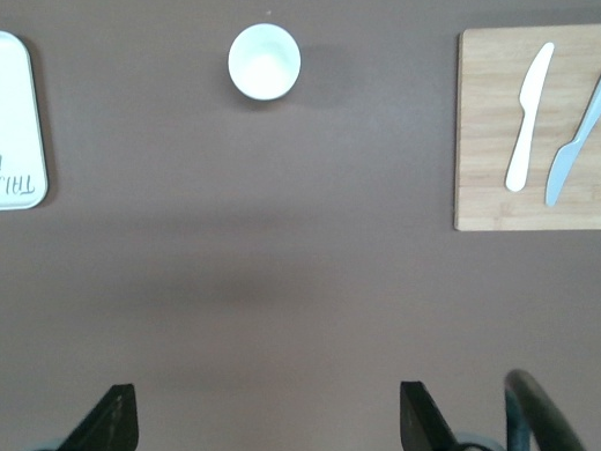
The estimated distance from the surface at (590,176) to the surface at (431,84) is 8.7 inches.
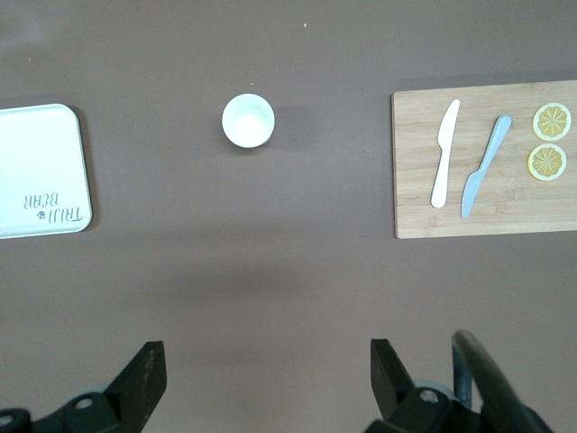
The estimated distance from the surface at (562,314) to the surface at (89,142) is 34.1 inches.
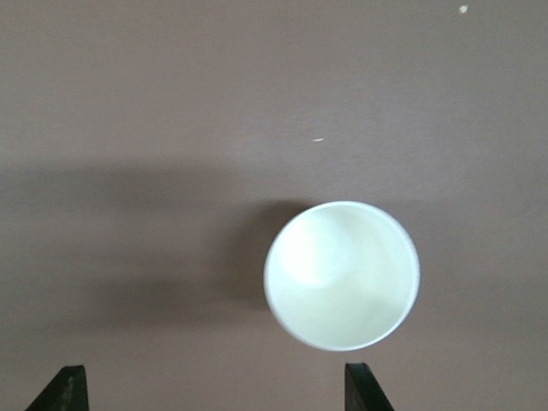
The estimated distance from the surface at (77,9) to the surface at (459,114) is 10.4 inches.
